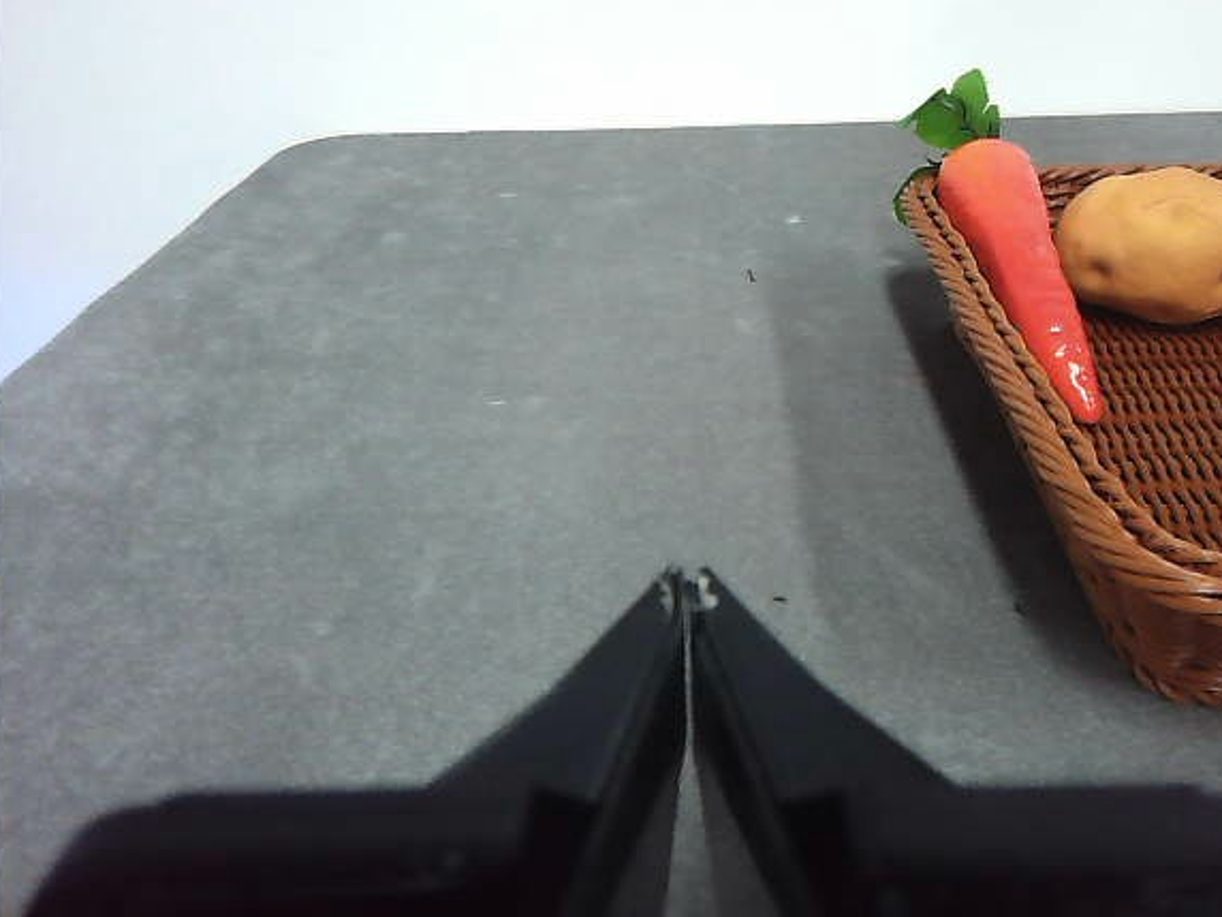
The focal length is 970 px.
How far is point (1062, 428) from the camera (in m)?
0.27
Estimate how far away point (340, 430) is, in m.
0.39
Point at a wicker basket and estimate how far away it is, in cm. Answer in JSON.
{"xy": [1199, 505], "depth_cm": 32.0}
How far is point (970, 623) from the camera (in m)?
0.29
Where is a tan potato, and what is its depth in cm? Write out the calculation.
Location: (1176, 244)
Edge pixels: (1159, 168), (1183, 323)
Size in the image = √((1183 - 1159)² + (323 - 168)²) = 157 px
Real size ≈ 6.7 cm
Depth = focal length × real size / size in the image = 970 × 6.7 / 157 = 41.4 cm
